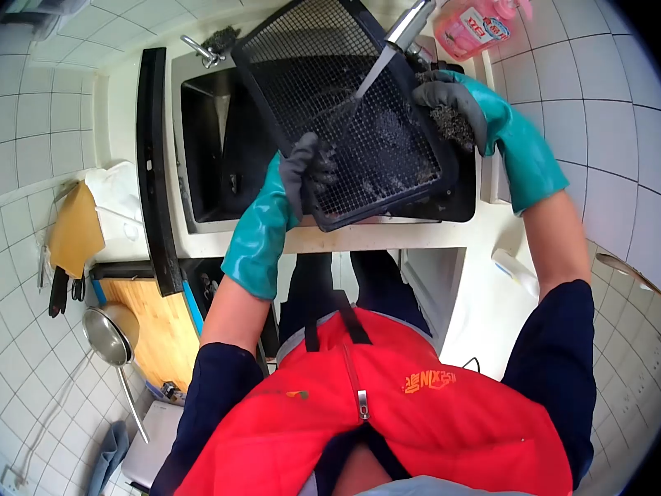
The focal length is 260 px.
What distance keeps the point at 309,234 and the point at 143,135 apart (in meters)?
0.450

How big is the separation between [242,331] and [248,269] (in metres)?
0.095

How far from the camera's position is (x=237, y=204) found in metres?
0.594

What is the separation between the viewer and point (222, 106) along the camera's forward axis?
1.896 feet

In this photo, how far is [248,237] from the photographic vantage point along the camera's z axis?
0.388 metres

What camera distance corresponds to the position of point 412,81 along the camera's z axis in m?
0.308

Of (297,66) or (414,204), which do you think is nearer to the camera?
(297,66)

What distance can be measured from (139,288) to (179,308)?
0.432ft

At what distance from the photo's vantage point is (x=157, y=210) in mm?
450

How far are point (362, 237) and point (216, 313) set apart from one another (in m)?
0.335

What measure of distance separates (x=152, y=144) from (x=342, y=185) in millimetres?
415

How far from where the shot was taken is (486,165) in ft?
1.546

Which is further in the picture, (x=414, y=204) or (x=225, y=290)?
(x=414, y=204)

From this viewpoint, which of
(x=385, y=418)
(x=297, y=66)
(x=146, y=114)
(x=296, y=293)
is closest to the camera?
(x=385, y=418)

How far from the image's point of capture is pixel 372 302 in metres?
0.697

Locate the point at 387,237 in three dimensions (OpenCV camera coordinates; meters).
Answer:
(0.126, -0.023, 0.548)

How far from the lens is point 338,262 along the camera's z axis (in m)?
1.380

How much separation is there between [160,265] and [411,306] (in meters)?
0.665

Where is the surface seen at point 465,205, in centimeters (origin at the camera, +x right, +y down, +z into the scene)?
(25.7, -8.1, 42.9)

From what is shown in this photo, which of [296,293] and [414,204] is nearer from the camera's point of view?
[414,204]

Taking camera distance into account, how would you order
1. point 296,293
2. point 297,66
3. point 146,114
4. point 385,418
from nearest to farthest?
point 385,418 → point 297,66 → point 146,114 → point 296,293

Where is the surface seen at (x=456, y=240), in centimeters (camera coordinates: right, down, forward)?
(30.3, -1.9, 55.9)

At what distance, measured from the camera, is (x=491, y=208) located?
0.516m
